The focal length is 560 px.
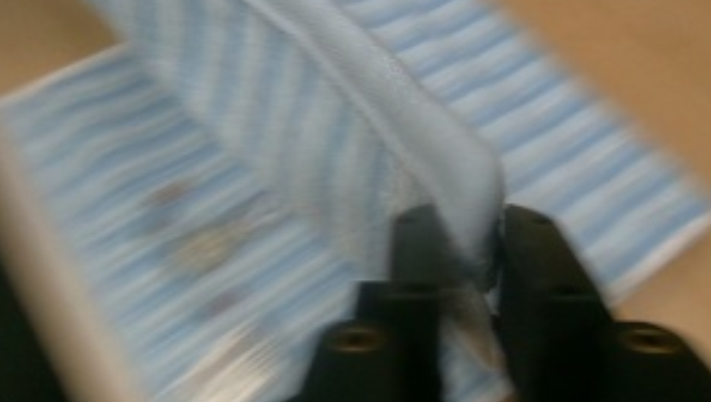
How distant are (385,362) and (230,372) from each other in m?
0.181

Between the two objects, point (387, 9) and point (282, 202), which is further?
point (387, 9)

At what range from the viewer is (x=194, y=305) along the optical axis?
24.8cm

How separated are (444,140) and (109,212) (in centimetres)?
20.2

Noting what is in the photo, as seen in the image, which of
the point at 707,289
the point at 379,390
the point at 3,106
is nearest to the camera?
the point at 379,390

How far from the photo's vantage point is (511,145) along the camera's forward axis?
282mm

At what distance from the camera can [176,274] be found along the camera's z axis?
0.255 meters

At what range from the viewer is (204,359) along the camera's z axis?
237 millimetres

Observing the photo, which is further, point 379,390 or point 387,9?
point 387,9

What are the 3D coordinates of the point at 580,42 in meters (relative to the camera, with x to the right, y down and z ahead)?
(0.131, -0.092, 0.316)

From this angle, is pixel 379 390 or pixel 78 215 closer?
pixel 379 390

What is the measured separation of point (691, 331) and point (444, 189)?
0.183 metres

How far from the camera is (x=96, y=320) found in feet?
0.810

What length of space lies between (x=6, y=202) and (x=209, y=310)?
114 mm

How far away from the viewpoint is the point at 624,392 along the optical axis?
59mm

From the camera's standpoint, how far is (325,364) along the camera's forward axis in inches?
2.67

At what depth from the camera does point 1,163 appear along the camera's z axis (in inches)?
11.35

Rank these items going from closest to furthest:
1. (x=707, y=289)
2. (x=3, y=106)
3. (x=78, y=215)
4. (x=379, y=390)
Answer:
1. (x=379, y=390)
2. (x=707, y=289)
3. (x=78, y=215)
4. (x=3, y=106)

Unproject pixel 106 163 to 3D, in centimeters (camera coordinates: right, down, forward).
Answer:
(-11.9, -1.8, 28.5)

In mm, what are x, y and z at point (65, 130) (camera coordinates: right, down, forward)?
(-143, -35, 296)

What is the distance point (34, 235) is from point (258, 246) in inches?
3.98

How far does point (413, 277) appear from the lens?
0.273 feet

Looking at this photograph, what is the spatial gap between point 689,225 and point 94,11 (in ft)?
1.109
